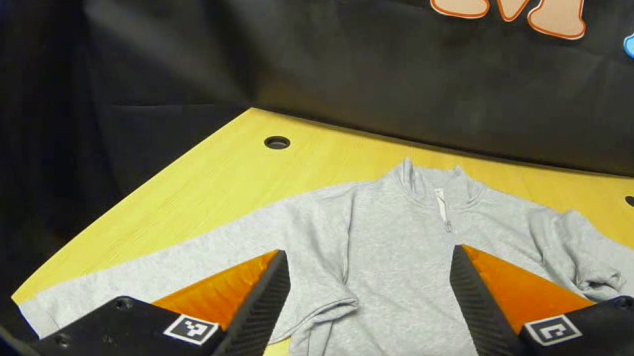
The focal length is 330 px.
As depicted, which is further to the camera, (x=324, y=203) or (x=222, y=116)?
(x=222, y=116)

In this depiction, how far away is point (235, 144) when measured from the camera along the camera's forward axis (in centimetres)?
59.9

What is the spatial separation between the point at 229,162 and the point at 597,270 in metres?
0.632

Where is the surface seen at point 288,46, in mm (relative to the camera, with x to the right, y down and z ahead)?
(-66, -299, 600)

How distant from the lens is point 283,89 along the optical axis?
2.224 feet

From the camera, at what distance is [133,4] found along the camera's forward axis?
535 mm

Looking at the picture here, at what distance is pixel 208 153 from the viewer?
0.565 m

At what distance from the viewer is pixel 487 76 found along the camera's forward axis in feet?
1.659

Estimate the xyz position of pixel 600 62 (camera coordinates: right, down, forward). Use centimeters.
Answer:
(54.0, -22.4, 39.5)

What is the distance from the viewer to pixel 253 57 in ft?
2.108

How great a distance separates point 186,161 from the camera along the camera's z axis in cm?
53.8

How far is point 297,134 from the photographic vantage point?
25.84 inches

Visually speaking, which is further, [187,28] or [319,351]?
[187,28]

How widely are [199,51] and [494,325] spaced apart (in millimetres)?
735

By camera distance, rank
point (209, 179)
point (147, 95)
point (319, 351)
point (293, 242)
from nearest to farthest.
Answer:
1. point (319, 351)
2. point (293, 242)
3. point (209, 179)
4. point (147, 95)

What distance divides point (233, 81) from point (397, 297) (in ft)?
1.981

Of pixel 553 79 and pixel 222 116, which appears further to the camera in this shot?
pixel 222 116

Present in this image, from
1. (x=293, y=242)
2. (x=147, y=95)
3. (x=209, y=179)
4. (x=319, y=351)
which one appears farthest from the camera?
(x=147, y=95)

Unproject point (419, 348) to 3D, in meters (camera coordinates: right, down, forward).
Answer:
(0.090, 0.204, 0.273)

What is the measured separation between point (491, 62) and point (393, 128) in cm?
25.5

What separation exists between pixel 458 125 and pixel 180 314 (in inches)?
24.57

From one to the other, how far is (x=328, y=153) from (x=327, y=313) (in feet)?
1.221

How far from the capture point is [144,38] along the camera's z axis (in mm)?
589
